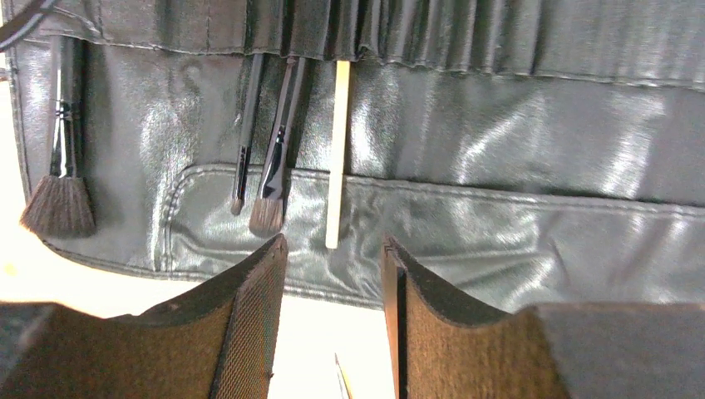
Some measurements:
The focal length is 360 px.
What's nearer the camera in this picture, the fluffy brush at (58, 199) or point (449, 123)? point (449, 123)
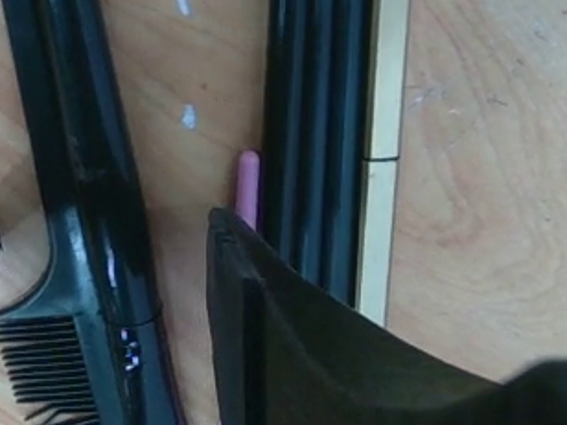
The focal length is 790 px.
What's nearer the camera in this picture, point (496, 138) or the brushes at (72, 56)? brushes at (72, 56)
